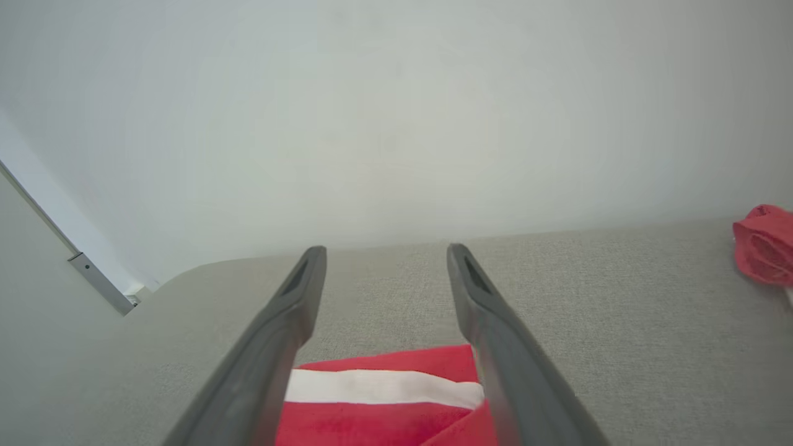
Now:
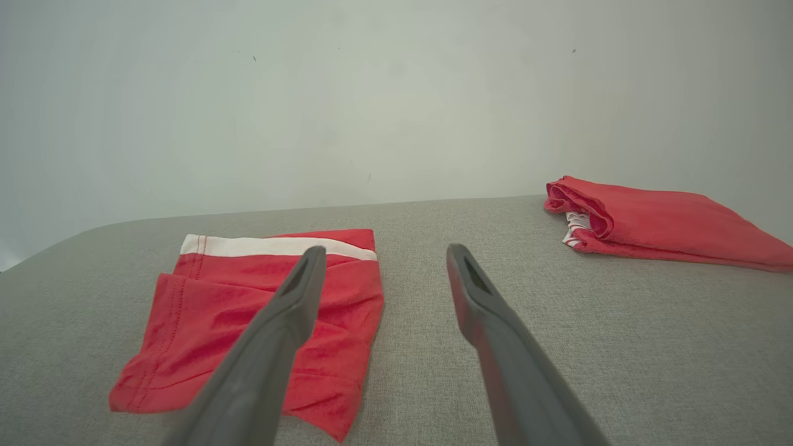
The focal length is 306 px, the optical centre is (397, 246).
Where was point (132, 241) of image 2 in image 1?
[211, 329]
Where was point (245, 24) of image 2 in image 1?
[298, 54]
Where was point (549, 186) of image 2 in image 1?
[738, 226]
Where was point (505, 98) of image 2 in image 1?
[640, 82]
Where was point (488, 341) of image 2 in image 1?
on the gripper
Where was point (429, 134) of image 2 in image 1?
[528, 145]
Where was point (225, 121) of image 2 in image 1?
[293, 162]
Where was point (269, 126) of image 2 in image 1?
[337, 161]
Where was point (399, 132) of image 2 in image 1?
[488, 147]
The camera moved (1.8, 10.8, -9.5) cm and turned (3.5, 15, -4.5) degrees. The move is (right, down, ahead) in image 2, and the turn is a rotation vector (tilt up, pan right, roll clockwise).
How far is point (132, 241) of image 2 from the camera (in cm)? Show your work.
In image 1: (211, 329)
Lens distortion: small
Corrected for the turn = (211, 329) rotated by (-3.5, -15, 4.5) degrees = (62, 350)
Parallax in y = 350 - 241 = 109 px
Pixels from centre = 350 - 246 = 104 px
Depth = (focal length * move down - pixels from centre * move ahead) / parallax = (306 * 10.8 - 104 * (-9.5)) / 109 = (3304.8 - (-988)) / 109 = 4292.8 / 109 = 39.4 cm
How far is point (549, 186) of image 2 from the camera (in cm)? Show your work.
In image 1: (738, 226)
Lens distortion: too large to triangulate
Depth by eye ~ 43.6 cm
